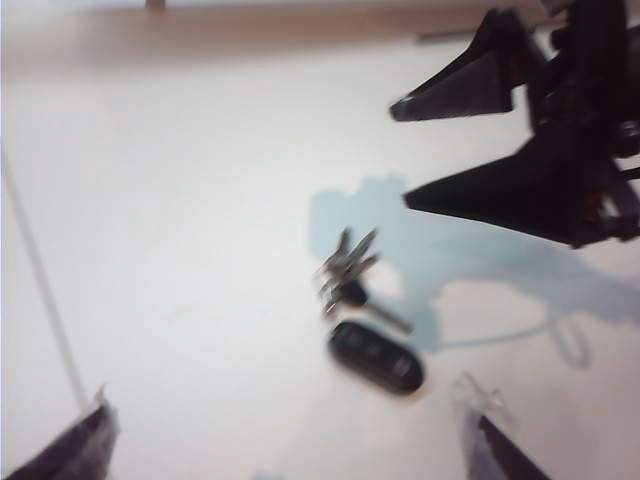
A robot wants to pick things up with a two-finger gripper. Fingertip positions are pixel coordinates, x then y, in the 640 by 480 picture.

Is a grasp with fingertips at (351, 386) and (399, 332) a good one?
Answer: Yes

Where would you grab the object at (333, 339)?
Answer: [[360, 390], [388, 327]]

